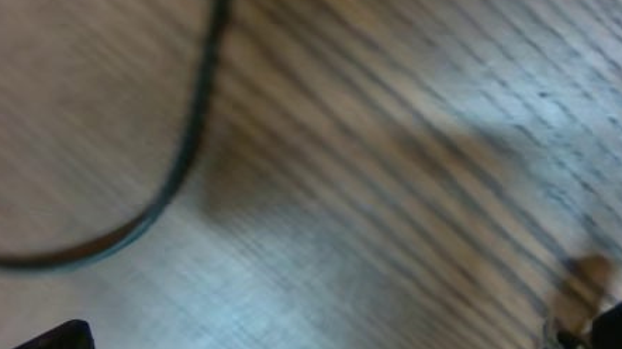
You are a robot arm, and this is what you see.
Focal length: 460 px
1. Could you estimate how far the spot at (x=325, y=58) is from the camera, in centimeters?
10.9 cm
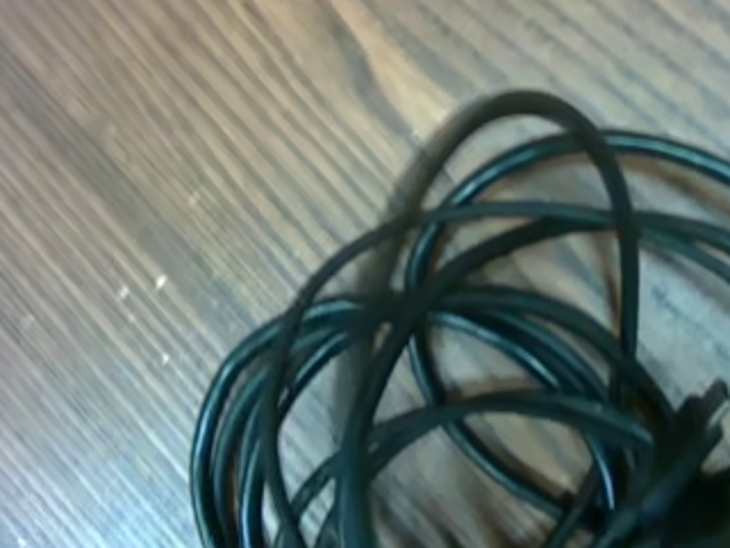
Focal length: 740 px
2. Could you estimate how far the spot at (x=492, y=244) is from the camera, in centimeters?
17.3 cm
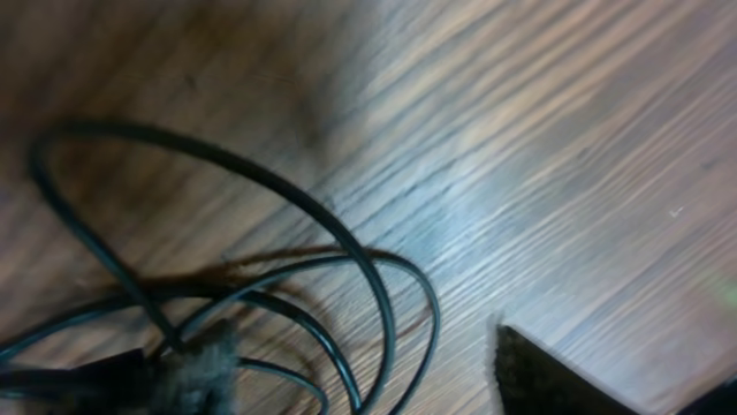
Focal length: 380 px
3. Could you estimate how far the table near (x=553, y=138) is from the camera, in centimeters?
13.2 cm
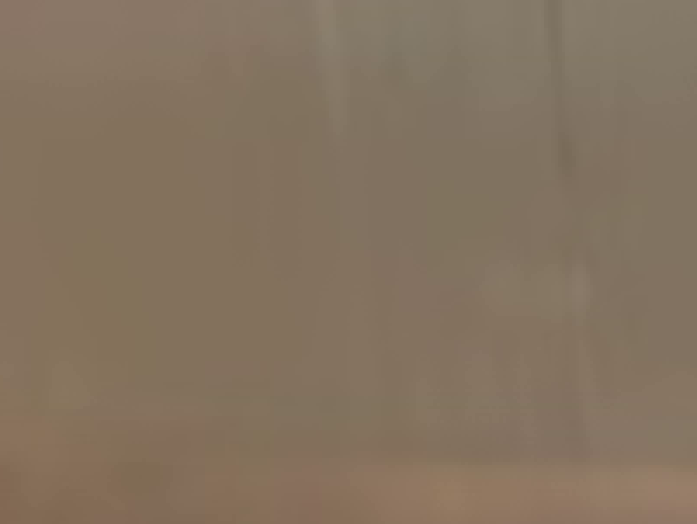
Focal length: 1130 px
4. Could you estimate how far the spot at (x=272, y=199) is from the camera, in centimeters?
70.6 cm
